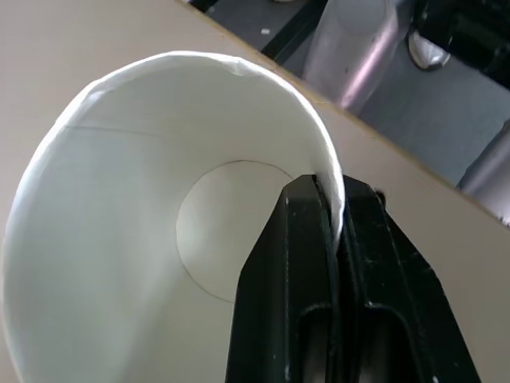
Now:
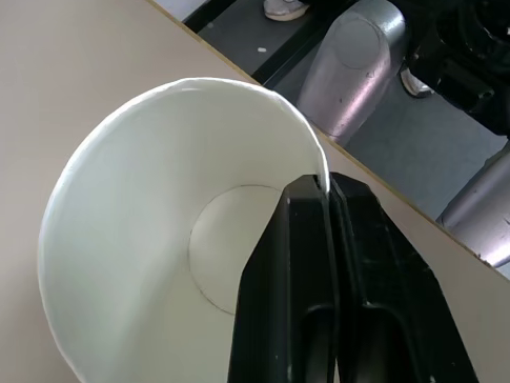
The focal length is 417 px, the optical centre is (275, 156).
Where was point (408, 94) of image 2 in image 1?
[417, 67]
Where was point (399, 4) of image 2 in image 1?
out of view
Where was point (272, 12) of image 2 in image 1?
out of view
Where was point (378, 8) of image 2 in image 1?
out of view
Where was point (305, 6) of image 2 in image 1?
out of view
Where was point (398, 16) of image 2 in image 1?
out of view
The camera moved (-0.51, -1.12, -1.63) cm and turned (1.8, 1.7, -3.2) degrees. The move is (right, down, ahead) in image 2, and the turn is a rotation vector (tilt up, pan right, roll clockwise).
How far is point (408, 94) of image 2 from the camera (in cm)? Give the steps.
Match in image 1: (417, 67)
Lens distortion: small
With the camera's turn undone = (417, 67) rotated by (-1.8, -1.7, 3.2) degrees = (407, 89)
Shift in y = 89 - 94 = -5 px, too small to triangulate
Depth by eye ≈ 110.2 cm
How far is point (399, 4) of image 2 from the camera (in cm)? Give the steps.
Match in image 1: out of view, so can't triangulate
Depth by eye ≈ 39.6 cm
